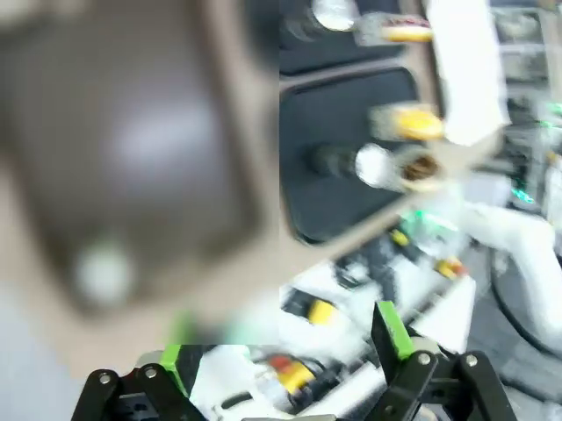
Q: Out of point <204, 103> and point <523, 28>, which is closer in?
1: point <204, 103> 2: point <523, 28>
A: 1
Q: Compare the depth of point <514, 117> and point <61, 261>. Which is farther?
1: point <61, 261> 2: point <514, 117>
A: 2
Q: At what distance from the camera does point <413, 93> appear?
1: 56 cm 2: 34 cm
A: 1
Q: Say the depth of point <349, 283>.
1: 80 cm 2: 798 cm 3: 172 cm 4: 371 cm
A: 1
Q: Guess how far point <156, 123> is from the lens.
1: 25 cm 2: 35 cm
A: 2
